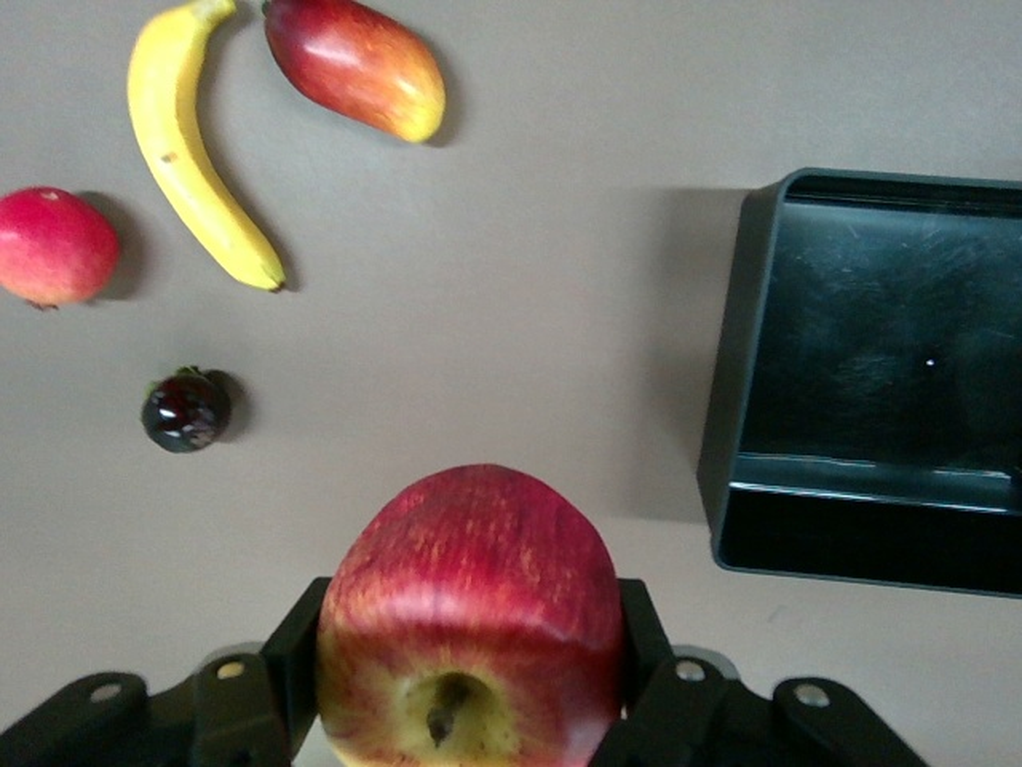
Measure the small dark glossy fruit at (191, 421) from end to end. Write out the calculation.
Actual span ≈ 5.6 cm
Endpoints: (166, 379), (206, 445)
Span in pixels = √((206 - 166)² + (445 - 379)²) = 77 px
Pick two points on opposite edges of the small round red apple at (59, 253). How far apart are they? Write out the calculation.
Actual span ≈ 7.7 cm
Endpoints: (59, 189), (59, 304)
Span in pixels = 304 - 189 = 115 px
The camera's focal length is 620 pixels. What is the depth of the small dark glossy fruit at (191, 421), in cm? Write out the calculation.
Depth = focal length · actual span / span in pixels = 620 · 5.6 / 77 = 45.1 cm
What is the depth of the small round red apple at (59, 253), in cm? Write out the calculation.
Depth = focal length · actual span / span in pixels = 620 · 7.7 / 115 = 41.5 cm
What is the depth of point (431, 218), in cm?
43.9
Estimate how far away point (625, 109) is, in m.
0.407
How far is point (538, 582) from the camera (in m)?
0.127
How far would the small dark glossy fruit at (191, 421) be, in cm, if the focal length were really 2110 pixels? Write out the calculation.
Depth = focal length · actual span / span in pixels = 2110 · 5.6 / 77 = 153.5 cm
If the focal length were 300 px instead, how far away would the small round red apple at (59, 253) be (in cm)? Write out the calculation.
Depth = focal length · actual span / span in pixels = 300 · 7.7 / 115 = 20.1 cm
